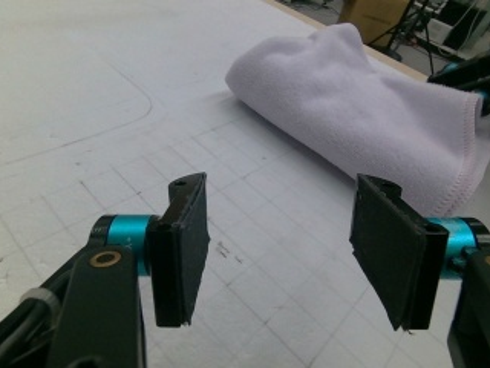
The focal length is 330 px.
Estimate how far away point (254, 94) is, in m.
0.26
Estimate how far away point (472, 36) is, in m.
2.81
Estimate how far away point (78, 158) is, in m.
0.19
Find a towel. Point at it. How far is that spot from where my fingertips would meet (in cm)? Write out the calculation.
Where the fingertips would meet: at (276, 205), depth ≈ 11.4 cm
Towel: at (352, 108), depth ≈ 23.3 cm
Forward = object depth − fingertip depth = 23.3 − 11.4 = 11.9 cm
Right of the fingertips ≈ 6.4 cm
Down from the fingertips ≈ -6.1 cm
Straight-line distance = √(forward² + right² + down²) = √(11.9² + 6.4² + (-6.1)²) = 14.8 cm
